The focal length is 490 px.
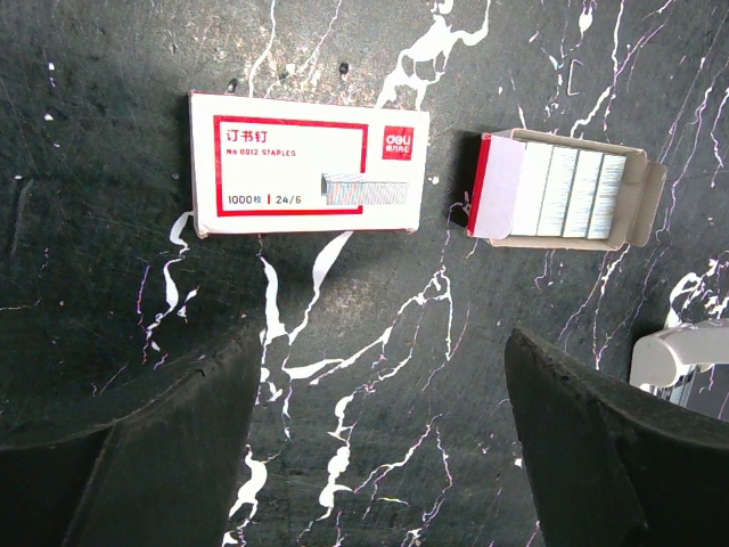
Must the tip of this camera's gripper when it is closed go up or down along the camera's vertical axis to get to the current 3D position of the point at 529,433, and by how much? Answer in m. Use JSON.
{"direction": "down", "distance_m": 0.021}

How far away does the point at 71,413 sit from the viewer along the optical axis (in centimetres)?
8.5

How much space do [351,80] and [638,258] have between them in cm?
16.1

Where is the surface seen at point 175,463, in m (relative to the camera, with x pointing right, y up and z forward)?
(-0.035, -0.035, 0.092)

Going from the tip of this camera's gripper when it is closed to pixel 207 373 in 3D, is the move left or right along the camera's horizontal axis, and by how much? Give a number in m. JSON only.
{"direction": "left", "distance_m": 0.039}

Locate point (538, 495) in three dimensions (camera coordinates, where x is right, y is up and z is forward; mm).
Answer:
(42, -53, 115)

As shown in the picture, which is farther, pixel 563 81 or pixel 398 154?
pixel 563 81

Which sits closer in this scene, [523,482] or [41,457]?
[41,457]

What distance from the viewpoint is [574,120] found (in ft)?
0.618

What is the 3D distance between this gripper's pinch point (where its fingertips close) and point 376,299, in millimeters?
34

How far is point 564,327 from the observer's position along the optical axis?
22.1cm

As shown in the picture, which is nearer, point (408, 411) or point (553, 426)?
point (553, 426)

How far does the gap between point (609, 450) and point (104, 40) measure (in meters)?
0.148

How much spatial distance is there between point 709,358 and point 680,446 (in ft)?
0.610

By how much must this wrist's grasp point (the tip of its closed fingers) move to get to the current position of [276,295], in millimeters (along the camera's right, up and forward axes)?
(-34, 12, 18)

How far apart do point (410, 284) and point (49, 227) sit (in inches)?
4.52

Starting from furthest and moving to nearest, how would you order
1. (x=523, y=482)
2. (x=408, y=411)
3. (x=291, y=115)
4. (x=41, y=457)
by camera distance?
(x=523, y=482), (x=408, y=411), (x=291, y=115), (x=41, y=457)

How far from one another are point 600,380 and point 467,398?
0.121 metres

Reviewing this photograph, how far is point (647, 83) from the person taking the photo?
7.70 inches

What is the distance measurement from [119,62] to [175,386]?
8.9 cm

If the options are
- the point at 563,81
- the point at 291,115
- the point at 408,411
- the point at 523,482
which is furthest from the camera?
the point at 523,482

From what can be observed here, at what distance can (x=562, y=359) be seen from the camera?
109 mm

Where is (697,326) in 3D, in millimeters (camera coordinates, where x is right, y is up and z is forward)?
(152, -24, 215)

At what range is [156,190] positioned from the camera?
144 mm

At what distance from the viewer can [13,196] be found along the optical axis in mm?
132

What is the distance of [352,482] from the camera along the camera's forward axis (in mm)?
205

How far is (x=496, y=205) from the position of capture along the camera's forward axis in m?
0.169
